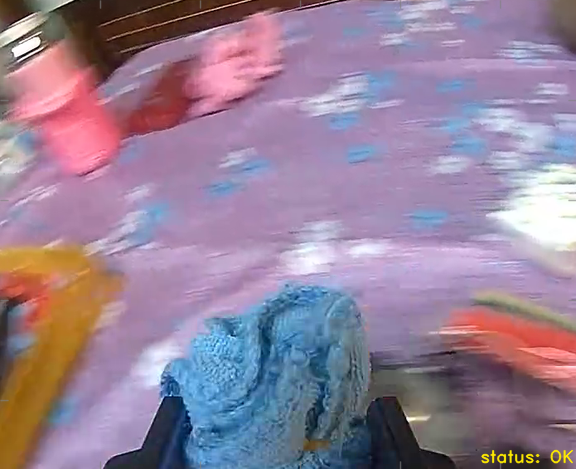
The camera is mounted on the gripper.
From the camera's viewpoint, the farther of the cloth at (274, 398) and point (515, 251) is point (515, 251).
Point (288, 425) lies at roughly one hundred five millimetres from the camera.
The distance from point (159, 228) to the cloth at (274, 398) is three hundred twenty-two millimetres.
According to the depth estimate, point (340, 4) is six hundred forty-four millimetres from the camera.
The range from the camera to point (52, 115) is four hundred seventy-eight millimetres.
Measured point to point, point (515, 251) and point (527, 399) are ninety-seven millimetres apart.
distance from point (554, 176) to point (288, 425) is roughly two hundred fifty-four millimetres
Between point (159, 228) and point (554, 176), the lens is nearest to point (554, 176).
